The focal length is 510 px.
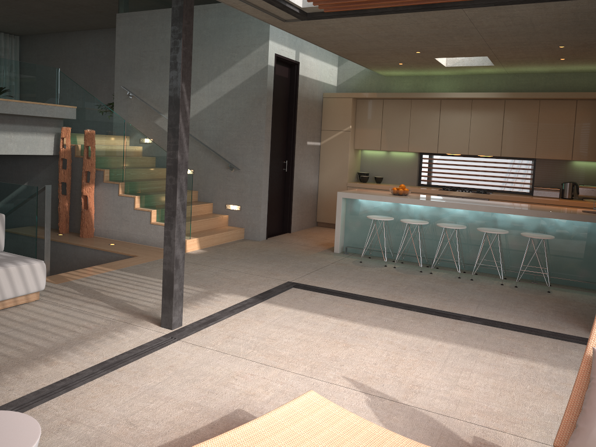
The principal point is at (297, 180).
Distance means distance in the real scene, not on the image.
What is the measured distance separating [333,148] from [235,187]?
2.30 metres

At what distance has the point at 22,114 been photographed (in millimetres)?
7210

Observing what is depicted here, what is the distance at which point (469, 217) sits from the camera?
681 cm

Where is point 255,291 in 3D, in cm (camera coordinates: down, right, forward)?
(116, -44, 538)

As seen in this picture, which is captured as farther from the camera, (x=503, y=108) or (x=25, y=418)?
(x=503, y=108)

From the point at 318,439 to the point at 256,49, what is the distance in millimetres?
6652

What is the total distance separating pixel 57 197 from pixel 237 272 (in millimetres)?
3891

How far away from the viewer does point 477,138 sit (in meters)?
8.74

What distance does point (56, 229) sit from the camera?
8.29 metres

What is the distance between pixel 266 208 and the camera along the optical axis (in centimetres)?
828

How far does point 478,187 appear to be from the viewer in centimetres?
927

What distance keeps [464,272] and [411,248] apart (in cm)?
81

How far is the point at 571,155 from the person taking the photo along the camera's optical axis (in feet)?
26.5

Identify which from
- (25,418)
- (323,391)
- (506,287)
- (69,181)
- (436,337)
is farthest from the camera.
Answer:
(69,181)

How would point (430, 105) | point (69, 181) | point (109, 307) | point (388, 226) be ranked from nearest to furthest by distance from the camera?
point (109, 307) → point (388, 226) → point (69, 181) → point (430, 105)

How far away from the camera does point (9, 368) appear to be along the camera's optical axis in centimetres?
334

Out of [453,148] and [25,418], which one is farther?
[453,148]

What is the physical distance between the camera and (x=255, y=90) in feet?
26.6

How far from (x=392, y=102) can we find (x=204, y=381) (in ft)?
23.1

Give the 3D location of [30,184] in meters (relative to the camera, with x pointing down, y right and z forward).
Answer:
(0.07, -4.45, 8.56)

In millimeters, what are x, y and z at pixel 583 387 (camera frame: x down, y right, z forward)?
(956, 1315, 2369)

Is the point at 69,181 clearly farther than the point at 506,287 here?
Yes

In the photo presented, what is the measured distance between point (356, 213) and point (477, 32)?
9.82 feet
